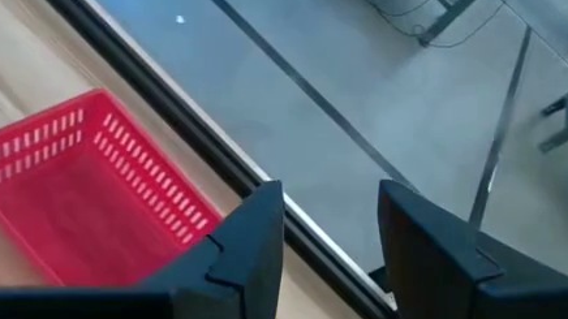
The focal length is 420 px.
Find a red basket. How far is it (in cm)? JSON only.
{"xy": [69, 175], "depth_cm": 33.7}
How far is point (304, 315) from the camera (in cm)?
37.9
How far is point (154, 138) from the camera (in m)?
0.399
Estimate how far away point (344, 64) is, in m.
2.430
